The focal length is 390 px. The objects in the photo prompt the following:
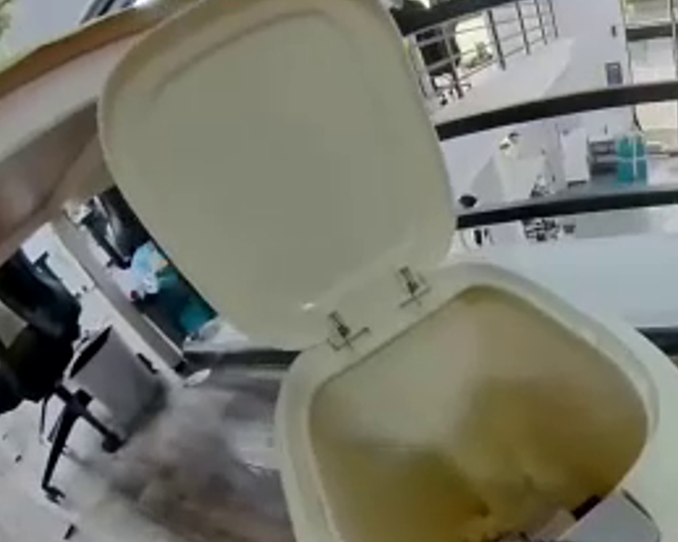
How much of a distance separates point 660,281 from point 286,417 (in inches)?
25.04

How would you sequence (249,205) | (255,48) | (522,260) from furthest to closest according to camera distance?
(522,260) > (249,205) > (255,48)

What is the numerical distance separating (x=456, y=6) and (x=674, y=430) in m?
0.63

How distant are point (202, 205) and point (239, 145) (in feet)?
0.14

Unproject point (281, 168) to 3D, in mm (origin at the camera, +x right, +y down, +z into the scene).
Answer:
(-38, -63, 271)

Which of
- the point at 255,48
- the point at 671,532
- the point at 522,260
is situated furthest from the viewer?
the point at 522,260

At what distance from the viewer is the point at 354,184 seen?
284 millimetres

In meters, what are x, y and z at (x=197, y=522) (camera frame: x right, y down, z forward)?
(-0.372, 0.538, 0.870)

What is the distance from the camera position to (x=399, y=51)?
0.25m

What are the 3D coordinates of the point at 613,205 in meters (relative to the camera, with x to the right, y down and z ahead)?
(0.439, -0.132, 0.557)

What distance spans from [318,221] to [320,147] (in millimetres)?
48

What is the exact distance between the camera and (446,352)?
312 millimetres

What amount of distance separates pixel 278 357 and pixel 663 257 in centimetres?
100.6

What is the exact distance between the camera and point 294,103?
0.26 m

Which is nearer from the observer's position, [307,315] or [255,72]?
[255,72]

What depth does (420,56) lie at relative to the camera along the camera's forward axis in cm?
298.7

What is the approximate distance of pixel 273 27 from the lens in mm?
234

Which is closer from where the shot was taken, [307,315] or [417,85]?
[417,85]

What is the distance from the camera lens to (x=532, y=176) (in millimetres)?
4215

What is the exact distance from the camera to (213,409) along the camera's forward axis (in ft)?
3.98

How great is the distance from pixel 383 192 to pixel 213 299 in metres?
0.14

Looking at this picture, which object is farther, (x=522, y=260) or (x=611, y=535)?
(x=522, y=260)

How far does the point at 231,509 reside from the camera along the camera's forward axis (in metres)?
0.83
